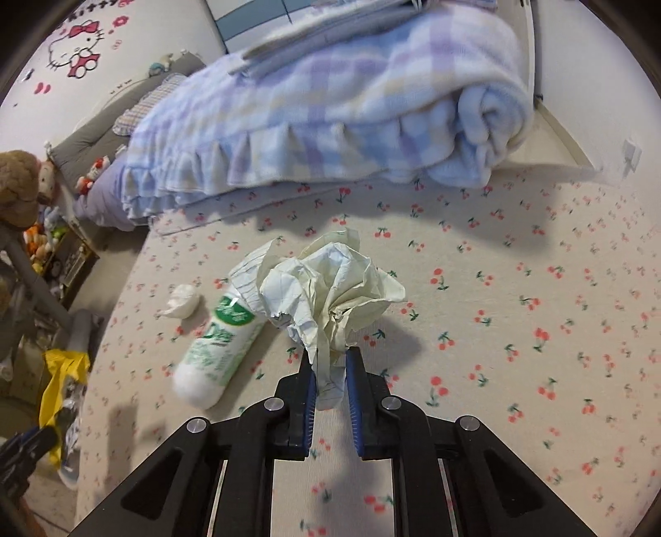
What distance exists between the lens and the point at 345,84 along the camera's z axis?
15.4 cm

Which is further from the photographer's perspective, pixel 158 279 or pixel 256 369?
pixel 158 279

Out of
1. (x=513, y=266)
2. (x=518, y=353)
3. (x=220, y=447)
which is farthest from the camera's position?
(x=513, y=266)

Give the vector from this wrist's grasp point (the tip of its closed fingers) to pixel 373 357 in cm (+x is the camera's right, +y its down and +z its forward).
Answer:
(2.5, 0.6, 3.0)

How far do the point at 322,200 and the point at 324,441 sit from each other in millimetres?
219

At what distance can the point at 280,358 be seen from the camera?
174 mm

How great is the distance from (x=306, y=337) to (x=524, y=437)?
0.476 feet

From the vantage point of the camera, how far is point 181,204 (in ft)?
1.035

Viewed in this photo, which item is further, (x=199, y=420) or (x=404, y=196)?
(x=404, y=196)

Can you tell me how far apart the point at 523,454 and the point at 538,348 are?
2.81 inches

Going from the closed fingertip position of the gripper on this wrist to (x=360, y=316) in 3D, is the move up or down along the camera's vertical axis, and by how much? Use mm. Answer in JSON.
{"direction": "up", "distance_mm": 24}

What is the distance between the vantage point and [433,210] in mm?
210

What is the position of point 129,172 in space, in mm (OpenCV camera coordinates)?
(-360, -210, 306)

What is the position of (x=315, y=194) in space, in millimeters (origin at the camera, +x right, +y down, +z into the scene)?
(-18, -102, 257)

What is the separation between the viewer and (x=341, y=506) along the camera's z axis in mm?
111

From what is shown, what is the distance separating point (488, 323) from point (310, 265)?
4.85 inches

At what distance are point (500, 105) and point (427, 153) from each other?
77 millimetres

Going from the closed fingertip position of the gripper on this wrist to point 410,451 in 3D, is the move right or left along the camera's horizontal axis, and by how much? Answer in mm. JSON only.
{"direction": "right", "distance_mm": 20}

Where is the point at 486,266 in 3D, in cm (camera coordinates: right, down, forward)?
(11.7, -1.9, 17.0)

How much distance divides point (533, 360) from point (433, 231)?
13.0cm

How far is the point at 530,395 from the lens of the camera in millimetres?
115

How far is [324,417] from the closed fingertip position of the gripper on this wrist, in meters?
0.046

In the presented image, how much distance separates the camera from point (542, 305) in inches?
5.54

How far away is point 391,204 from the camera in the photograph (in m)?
0.226

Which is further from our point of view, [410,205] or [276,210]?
[276,210]

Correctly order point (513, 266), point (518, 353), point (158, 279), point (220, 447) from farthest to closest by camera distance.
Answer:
point (158, 279) → point (513, 266) → point (518, 353) → point (220, 447)

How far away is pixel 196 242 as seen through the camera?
0.275 metres
